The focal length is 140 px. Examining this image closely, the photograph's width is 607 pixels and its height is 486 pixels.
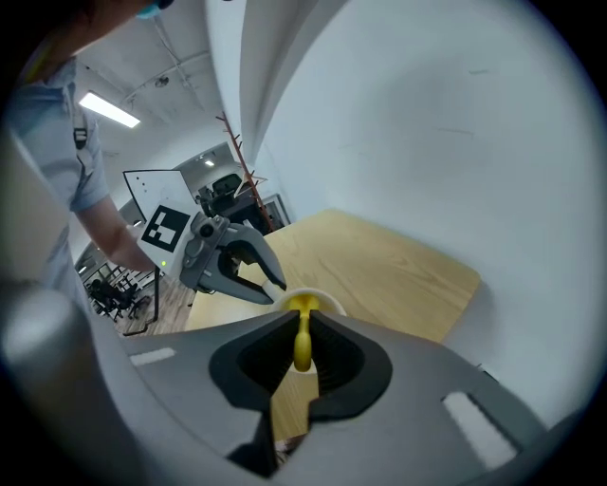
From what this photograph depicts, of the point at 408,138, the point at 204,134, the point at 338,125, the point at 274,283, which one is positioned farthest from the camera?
the point at 204,134

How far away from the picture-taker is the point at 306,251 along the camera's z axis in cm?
40.2

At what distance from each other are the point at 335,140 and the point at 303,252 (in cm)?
36.3

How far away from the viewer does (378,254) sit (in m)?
0.301

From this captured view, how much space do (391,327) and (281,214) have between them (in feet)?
5.500

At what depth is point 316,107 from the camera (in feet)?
1.221

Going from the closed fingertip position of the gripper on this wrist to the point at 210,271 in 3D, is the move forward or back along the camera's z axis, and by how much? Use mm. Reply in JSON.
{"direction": "forward", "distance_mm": 48}

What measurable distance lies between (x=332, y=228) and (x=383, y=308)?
0.310 meters

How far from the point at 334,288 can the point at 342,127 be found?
42.0cm

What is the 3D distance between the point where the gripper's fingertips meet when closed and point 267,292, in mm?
59

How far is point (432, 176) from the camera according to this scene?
0.199m

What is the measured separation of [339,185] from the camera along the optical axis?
505 millimetres

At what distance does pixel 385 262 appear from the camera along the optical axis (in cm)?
27.6

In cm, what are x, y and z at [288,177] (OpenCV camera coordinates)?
(-12.0, -47.4, 100.2)

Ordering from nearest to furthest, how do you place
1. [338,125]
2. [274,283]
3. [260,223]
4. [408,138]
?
1. [274,283]
2. [408,138]
3. [338,125]
4. [260,223]

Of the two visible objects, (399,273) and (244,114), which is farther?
(244,114)

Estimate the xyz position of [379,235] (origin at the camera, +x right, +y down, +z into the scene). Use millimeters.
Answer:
(199, -14, 356)

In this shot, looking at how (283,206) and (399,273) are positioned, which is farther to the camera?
(283,206)

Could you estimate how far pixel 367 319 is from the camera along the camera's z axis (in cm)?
19.7

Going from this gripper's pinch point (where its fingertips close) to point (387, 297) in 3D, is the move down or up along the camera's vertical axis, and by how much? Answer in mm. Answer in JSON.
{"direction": "down", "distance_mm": 43}

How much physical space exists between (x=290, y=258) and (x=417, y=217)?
333 millimetres

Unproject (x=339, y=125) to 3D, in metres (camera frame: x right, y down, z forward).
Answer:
(0.098, -0.333, 0.343)

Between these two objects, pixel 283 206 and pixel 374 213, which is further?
pixel 283 206

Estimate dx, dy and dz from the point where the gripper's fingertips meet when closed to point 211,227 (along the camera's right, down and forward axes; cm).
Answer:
(-10.9, -7.0, 5.2)

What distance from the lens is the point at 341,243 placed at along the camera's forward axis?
1.256 ft

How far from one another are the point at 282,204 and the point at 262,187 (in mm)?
514

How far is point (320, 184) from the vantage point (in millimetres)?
637
